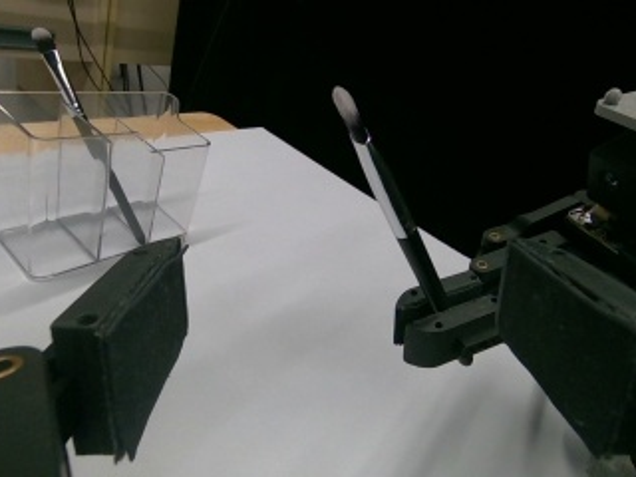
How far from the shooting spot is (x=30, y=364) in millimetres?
59

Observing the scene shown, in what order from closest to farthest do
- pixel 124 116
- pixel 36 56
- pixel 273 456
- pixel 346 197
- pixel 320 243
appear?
pixel 273 456 < pixel 124 116 < pixel 320 243 < pixel 346 197 < pixel 36 56

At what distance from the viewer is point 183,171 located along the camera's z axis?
1.032 ft

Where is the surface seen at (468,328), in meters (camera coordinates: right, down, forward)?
(0.058, 0.035, 0.168)

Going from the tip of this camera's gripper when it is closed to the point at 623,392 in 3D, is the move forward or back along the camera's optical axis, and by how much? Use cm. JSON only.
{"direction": "back", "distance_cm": 4.9}

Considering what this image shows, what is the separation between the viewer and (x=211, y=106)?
4.589 feet

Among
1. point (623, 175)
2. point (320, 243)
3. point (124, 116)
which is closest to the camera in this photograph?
point (623, 175)

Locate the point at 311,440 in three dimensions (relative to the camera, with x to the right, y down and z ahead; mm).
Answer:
(-4, 116, 248)

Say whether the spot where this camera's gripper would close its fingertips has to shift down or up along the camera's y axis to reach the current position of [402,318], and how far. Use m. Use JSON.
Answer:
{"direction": "down", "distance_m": 0.025}

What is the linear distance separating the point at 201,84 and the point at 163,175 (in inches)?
48.27

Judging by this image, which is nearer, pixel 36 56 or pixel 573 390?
pixel 573 390

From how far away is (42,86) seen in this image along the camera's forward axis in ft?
5.44

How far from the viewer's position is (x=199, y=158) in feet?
1.05

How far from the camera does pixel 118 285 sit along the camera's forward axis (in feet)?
0.24

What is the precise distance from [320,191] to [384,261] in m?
0.13

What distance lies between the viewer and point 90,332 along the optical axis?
0.201ft

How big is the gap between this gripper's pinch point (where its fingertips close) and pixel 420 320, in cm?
7.0

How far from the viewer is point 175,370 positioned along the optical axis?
9.92 inches

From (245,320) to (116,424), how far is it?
0.24m

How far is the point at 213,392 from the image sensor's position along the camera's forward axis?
0.817ft

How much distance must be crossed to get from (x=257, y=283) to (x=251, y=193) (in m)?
0.14

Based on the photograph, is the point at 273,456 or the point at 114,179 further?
the point at 114,179

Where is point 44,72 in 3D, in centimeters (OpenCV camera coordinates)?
(-106.3, -64.6, 161.9)

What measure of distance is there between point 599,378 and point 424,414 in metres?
0.24

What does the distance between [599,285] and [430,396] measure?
259mm

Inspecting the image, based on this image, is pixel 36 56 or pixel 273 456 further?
pixel 36 56

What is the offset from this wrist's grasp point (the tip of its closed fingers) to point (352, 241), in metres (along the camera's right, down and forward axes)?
(0.031, -0.004, 0.338)
